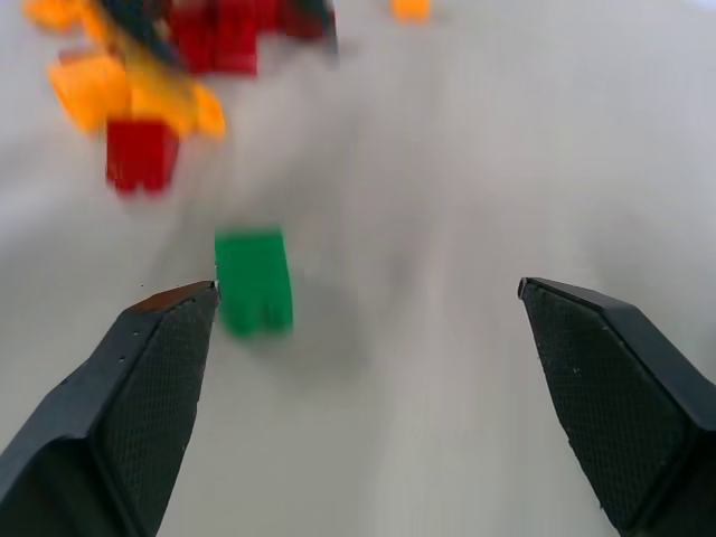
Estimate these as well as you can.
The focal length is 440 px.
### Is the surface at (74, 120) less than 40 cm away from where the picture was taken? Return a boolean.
true

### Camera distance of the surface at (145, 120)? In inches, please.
about 9.4 in

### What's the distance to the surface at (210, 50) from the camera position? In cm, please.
about 31.2 cm

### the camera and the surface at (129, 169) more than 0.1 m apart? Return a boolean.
true

